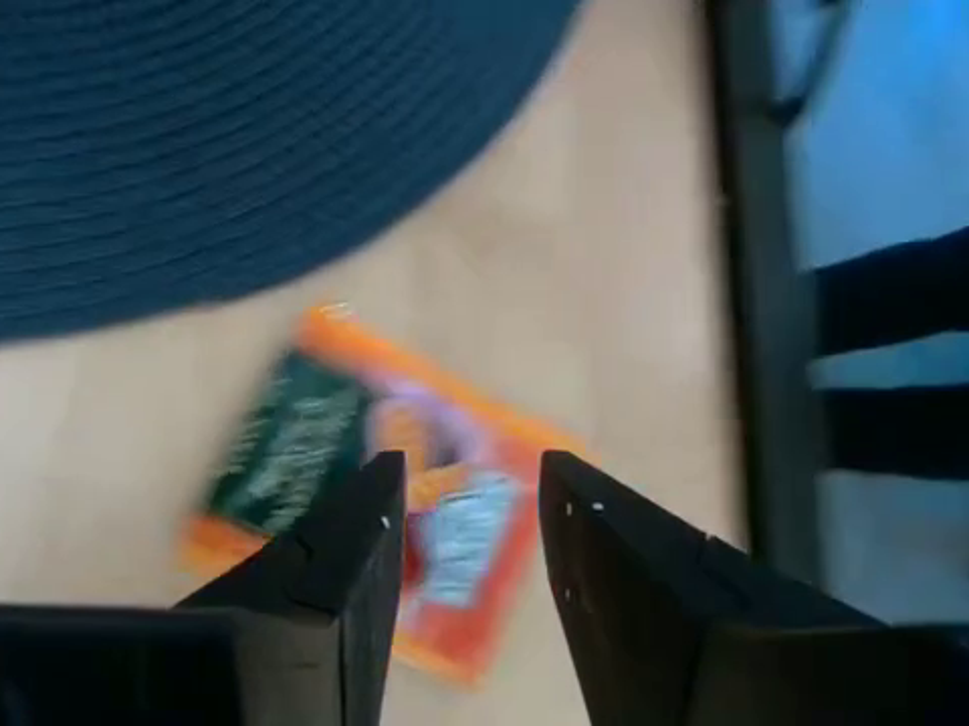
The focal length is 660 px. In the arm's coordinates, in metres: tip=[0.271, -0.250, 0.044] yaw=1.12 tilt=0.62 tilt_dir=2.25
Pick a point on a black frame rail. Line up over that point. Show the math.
Black frame rail: at (756, 303)
Where the gripper would land: (380, 491)
Gap right in the image: about 0.112 m
Gap up in the image: about 0.054 m
Image right, in the arm's axes = (cos(yaw), sin(yaw)) = (cos(1.12), sin(1.12)) = (0.436, 0.900)
Image up, in the arm's axes = (-sin(yaw), cos(yaw)) = (-0.900, 0.436)
Move = gap right * image right + gap up * image up = 0.112 * (0.436, 0.900) + 0.054 * (-0.900, 0.436) = (0.000, 0.124) m
Target = tip + move = (0.271, -0.250) + (0.000, 0.124) = (0.271, -0.126) m
Length of the move = sqrt(0.000^2 + 0.124^2) = 0.124 m
Lined up before moving (within 0.02 m)? 0.124 >= 0.02, so no
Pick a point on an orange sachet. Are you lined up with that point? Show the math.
Orange sachet: at (489, 521)
Where the gripper would land: (380, 491)
Gap right in the image: about 0.027 m
Gap up in the image: about -0.008 m
Image right, in the arm's axes = (cos(yaw), sin(yaw)) = (cos(1.12), sin(1.12)) = (0.436, 0.900)
Image up, in the arm's axes = (-sin(yaw), cos(yaw)) = (-0.900, 0.436)
Move = gap right * image right + gap up * image up = 0.027 * (0.436, 0.900) + (-0.008) * (-0.900, 0.436) = (0.019, 0.021) m
Target = tip + move = (0.271, -0.250) + (0.019, 0.021) = (0.290, -0.229) m
Length of the move = sqrt(0.019^2 + 0.021^2) = 0.028 m
Lined up (within 0.02 m)? 0.028 >= 0.02, so no
